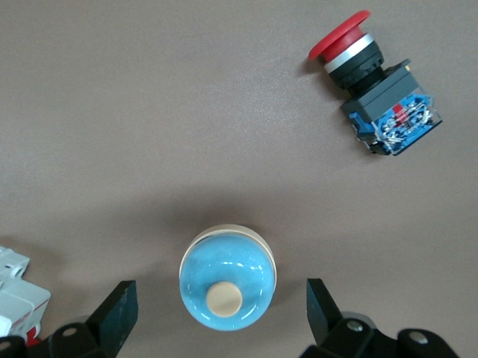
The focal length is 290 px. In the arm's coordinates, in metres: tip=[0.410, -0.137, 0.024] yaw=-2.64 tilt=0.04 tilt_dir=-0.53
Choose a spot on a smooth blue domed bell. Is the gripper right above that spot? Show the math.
Smooth blue domed bell: pixel (228, 286)
Going straight down, the gripper lands at: (221, 285)
Offset right in the image ≈ 0.005 m
Offset up in the image ≈ 0.002 m
Image right, in the arm's axes = (cos(yaw), sin(yaw)) = (cos(-2.64), sin(-2.64)) = (-0.877, -0.481)
Image up, in the arm's axes = (-sin(yaw), cos(yaw)) = (0.481, -0.877)
Move = offset right × image right + offset up × image up = 0.005 × (-0.877, -0.481) + 0.002 × (0.481, -0.877) = (-0.003, -0.004) m
New position = tip + move = (0.410, -0.137) + (-0.003, -0.004) = (0.407, -0.141) m
Distance to move = √((-0.003)² + (-0.004)²) = 0.005 m
Lined up (within 0.02 m)? 0.005 < 0.02, so yes
